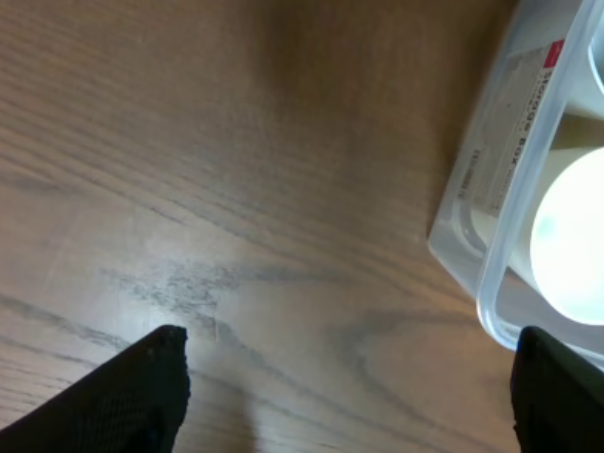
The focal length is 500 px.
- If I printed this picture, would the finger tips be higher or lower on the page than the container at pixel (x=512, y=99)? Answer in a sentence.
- The finger tips are lower in the picture.
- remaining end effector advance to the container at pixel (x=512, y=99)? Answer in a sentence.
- The forward distance from the fingertips along the tool axis to the container at pixel (x=512, y=99) is 16.9 cm.
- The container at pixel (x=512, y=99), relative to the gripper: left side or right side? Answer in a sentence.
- The container at pixel (x=512, y=99) is positioned to the gripper's right.
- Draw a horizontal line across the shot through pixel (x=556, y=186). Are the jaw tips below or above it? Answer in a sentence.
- In the shot, the jaw tips are below pixel (x=556, y=186).
